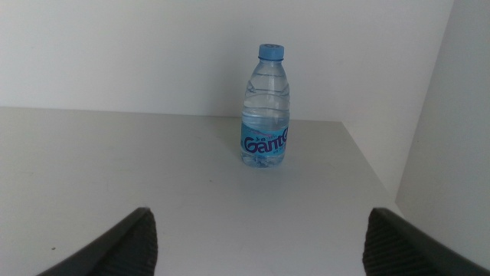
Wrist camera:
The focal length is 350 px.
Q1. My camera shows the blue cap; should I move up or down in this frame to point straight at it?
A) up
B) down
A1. A) up

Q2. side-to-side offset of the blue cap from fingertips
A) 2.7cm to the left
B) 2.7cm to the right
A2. B) 2.7cm to the right

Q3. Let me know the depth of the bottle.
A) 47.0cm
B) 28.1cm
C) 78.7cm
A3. A) 47.0cm

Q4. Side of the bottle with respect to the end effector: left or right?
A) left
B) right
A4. B) right

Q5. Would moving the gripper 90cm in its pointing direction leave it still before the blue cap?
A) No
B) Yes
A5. A) No

